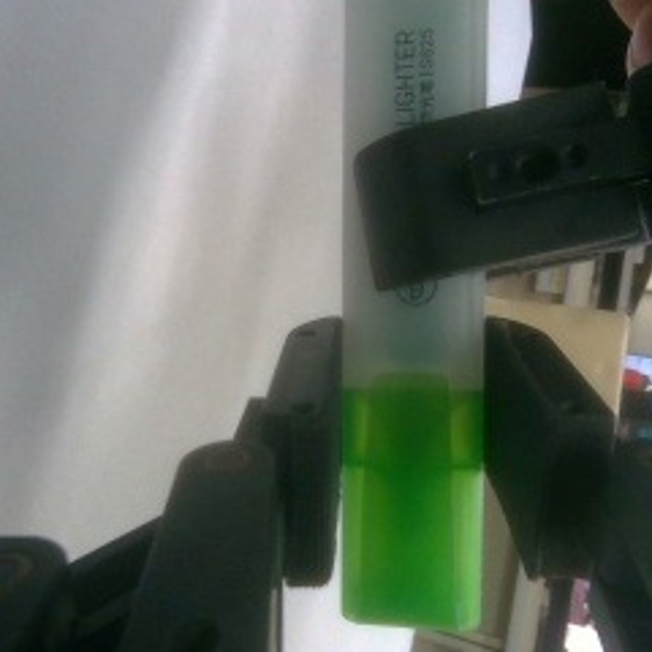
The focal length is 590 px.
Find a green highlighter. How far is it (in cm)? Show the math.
Pixel: (414, 39)
Edges: (345, 314), (481, 315)
Size in the image = sqrt((481 - 345)^2 + (315 - 314)^2) = 136 px
Physical size ≈ 1.9 cm
Distance = focal length * physical size / size in the image = 590 * 1.9 / 136 = 8.2 cm
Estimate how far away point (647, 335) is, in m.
3.521
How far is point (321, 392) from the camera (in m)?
0.074
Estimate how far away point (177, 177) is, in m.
0.137
